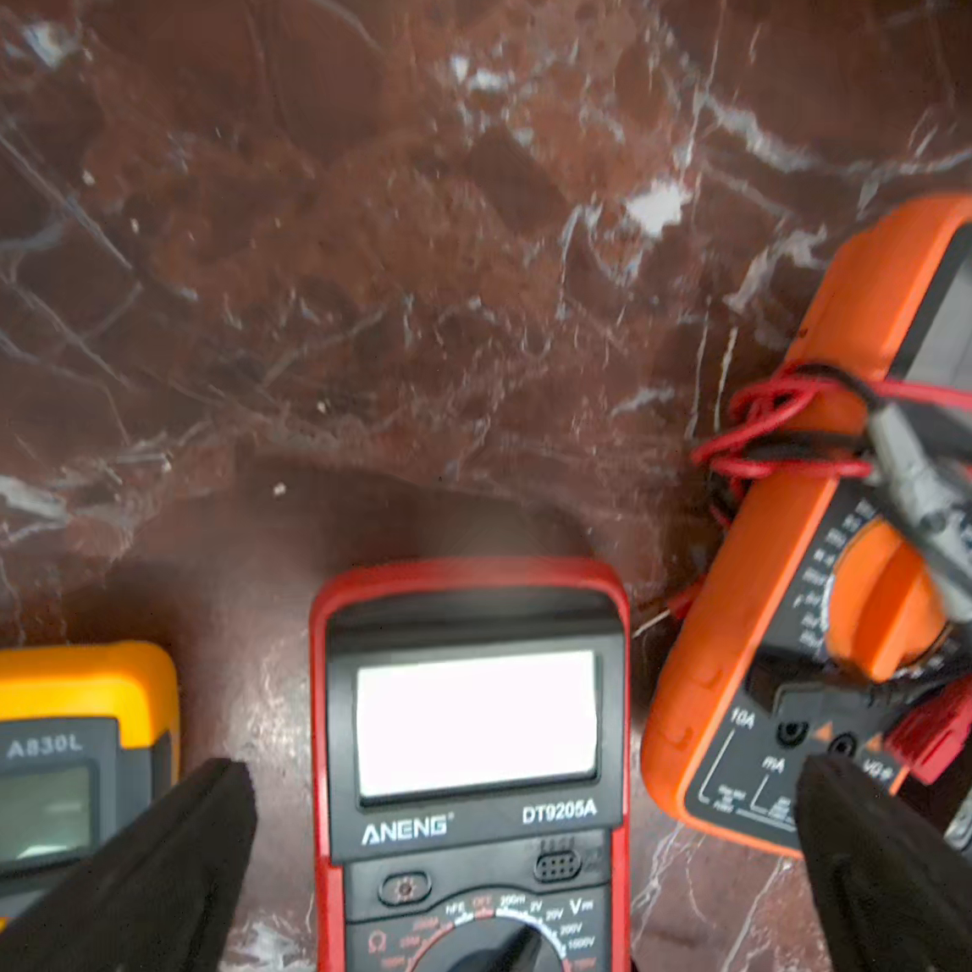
Input: If the orange multimeter seen at (952, 299) tows the red multimeter seen at (467, 654) behind it, which way is the pair heading in the image, right or left?
Output: Right
Input: If the photo is cropped starting at the upper edge, would the red multimeter seen at (467, 654) be removed before the orange multimeter seen at (952, 299)?
Output: No
Input: Which of the red multimeter seen at (467, 654) or the orange multimeter seen at (952, 299) does not have the other one to its left, from the camera's view?
Output: The red multimeter
